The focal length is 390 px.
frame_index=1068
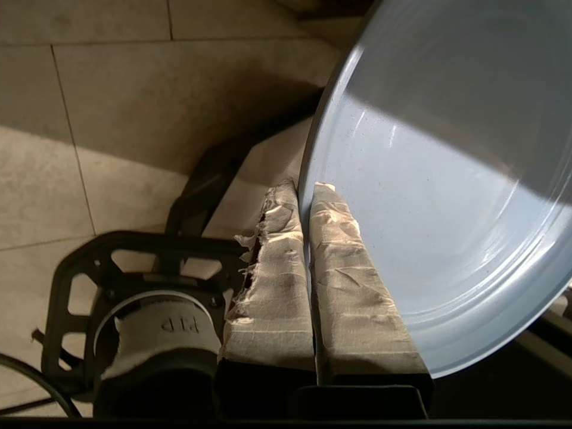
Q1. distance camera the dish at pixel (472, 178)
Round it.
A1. Maybe 8 inches.

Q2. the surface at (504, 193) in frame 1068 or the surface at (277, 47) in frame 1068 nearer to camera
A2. It's the surface at (504, 193) in frame 1068.

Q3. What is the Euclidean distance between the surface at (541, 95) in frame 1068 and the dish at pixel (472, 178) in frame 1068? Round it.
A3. The distance is about 2 inches.

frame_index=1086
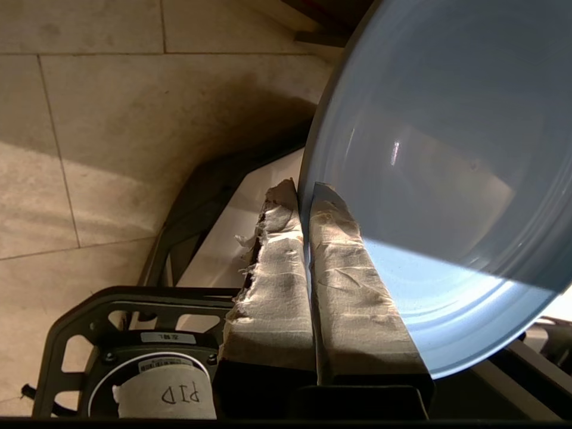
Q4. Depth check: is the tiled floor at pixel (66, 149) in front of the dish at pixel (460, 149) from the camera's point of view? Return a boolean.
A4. False

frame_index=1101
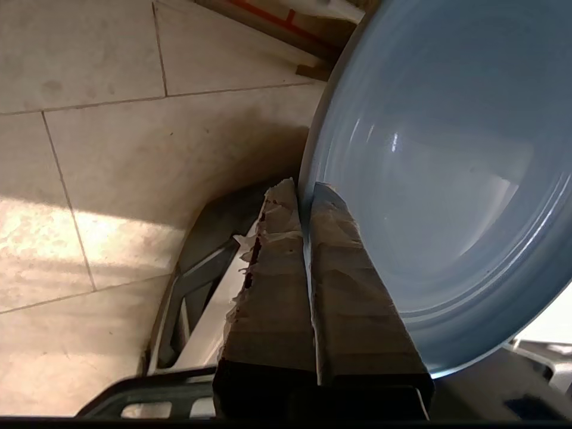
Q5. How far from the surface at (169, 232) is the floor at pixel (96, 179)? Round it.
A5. Looks like 6 inches.

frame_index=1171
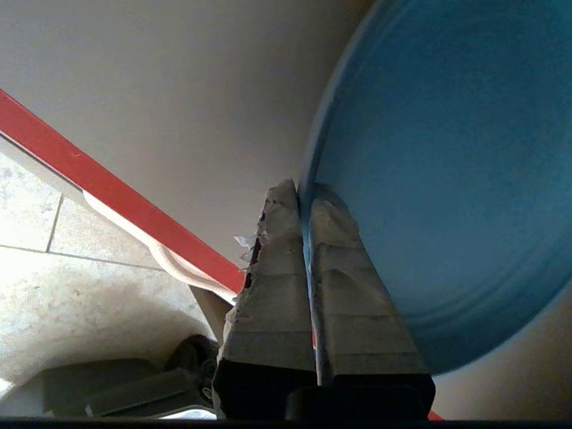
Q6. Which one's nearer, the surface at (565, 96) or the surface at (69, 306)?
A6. The surface at (565, 96), it seems.

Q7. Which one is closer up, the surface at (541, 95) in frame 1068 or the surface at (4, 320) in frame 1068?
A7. The closer one is the surface at (541, 95) in frame 1068.

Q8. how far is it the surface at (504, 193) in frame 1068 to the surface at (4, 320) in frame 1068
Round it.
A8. Roughly 33 inches in a straight line.

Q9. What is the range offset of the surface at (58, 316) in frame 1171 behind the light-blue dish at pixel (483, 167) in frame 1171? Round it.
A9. By about 16 inches.

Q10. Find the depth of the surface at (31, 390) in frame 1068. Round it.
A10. I'd say 30 inches.

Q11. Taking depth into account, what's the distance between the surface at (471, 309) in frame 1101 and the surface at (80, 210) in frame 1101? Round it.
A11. It's about 24 inches.

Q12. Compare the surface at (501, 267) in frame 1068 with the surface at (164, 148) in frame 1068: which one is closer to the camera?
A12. The surface at (501, 267) in frame 1068, by the look of it.

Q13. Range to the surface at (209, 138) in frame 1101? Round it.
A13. Somewhere near 26 inches.

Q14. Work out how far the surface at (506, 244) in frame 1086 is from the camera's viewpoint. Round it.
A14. Around 9 inches.

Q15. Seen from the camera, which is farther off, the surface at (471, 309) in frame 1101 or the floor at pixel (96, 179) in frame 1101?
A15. Looks like the floor at pixel (96, 179) in frame 1101.

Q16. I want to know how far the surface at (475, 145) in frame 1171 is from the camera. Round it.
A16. Maybe 8 inches.

